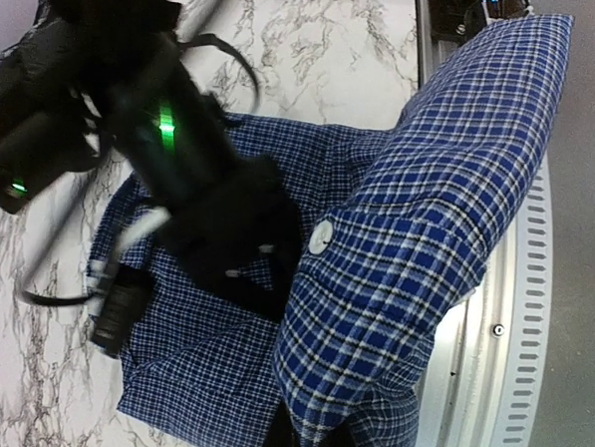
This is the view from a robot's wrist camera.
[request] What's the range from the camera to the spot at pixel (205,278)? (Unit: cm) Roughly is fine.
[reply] 16 cm.
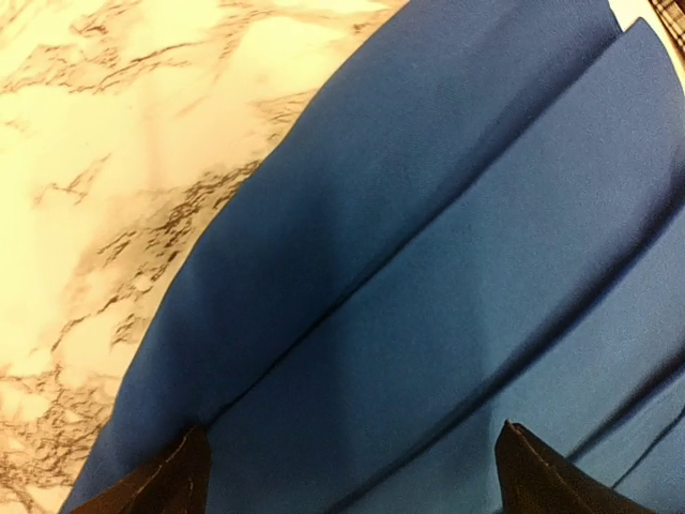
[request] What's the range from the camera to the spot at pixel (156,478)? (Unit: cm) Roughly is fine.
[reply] 6 cm.
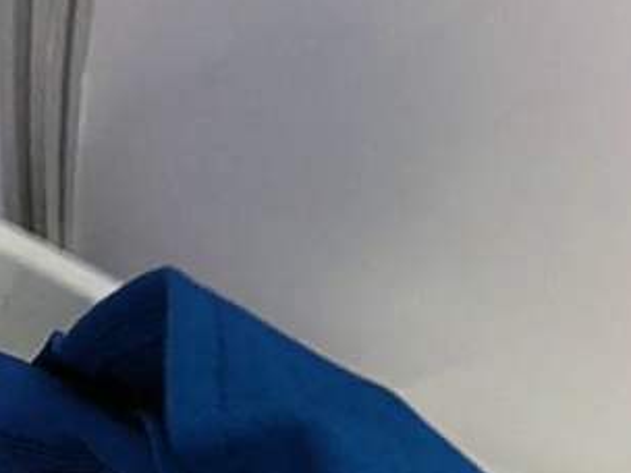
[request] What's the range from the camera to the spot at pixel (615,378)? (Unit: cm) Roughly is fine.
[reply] 34 cm.
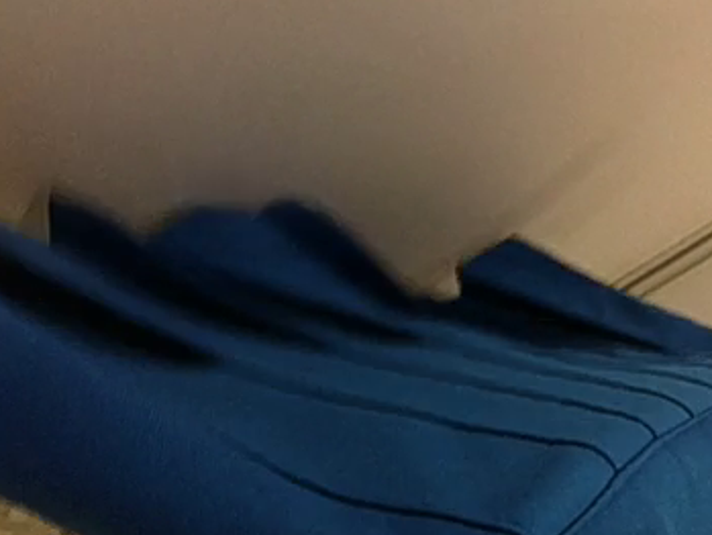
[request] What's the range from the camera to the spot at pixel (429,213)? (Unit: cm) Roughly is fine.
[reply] 54 cm.
